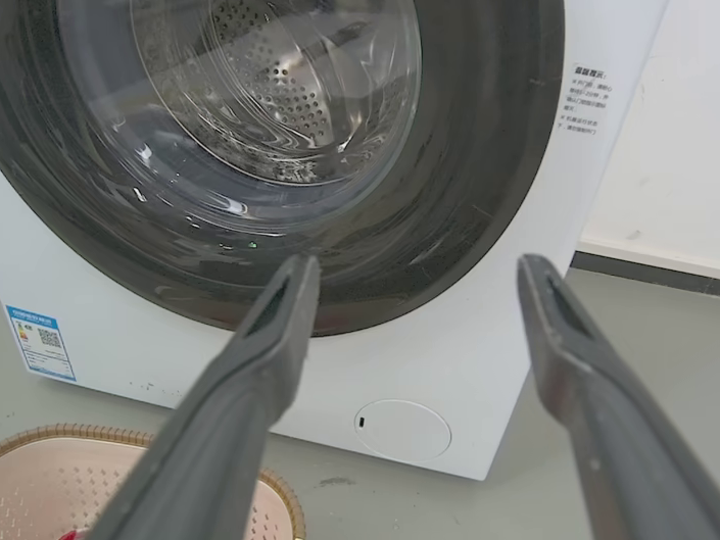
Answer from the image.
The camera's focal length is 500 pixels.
Input: How far from the camera would you say the point at (70, 360) is? Measure in m. A rough figure will do. Digits only.
Output: 0.67
Input: What's the camera depth reading for the point at (475, 350)? Measure in m. A rough figure will do. Digits only.
Output: 0.50
Input: If I'm looking through this camera, how far away is the point at (83, 141)? Measure in m. A rough figure will do. Digits only.
Output: 0.46
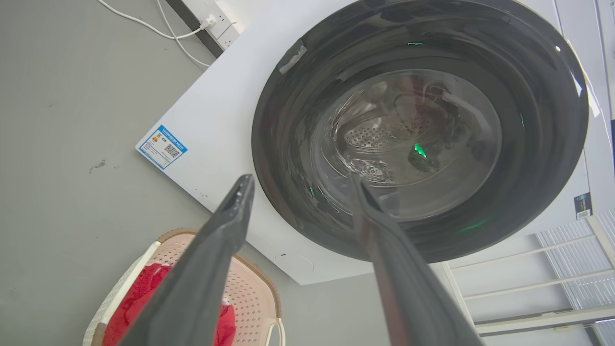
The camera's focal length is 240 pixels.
Input: How far from the camera would you say the point at (322, 288) is? Measure in m. A rough figure will do. Digits only.
Output: 0.86
Input: What's the camera depth reading for the point at (375, 92)? Measure in m. A rough figure will do. Digits only.
Output: 0.37
Input: If I'm looking through this camera, how far away is the point at (557, 134)? Measure in m. A rough figure will do. Digits only.
Output: 0.31
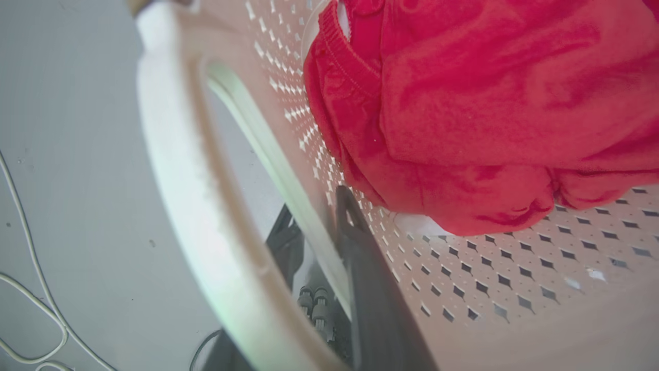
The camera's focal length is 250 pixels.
Input: How far from the camera would you say the point at (90, 164) is? Measure in m. A rough figure will do. Digits only.
Output: 0.41
Input: What's the camera depth reading for the point at (369, 130)? Measure in m. A rough figure will do. Digits only.
Output: 0.18
Input: If I'm looking through this camera, how far away is the point at (136, 315)? Measure in m. A rough figure will do. Digits only.
Output: 0.45
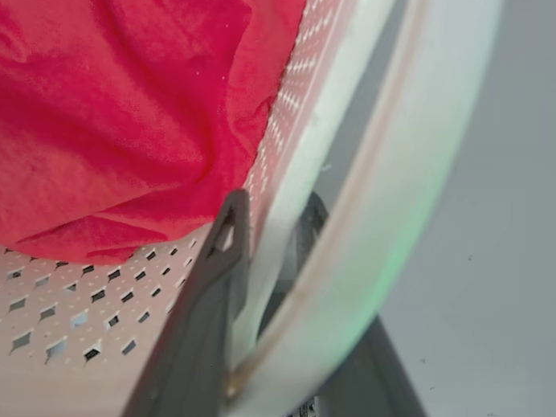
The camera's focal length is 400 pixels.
Input: How far from the camera would you say the point at (480, 310) is? Measure in m. A rough figure will do. Digits only.
Output: 0.36
Input: What's the camera depth reading for the point at (473, 350)? Measure in m. A rough figure will do. Digits only.
Output: 0.37
Input: If I'm looking through this camera, how far away is the point at (537, 225)? Measure in m. A rough figure will do. Digits only.
Output: 0.35
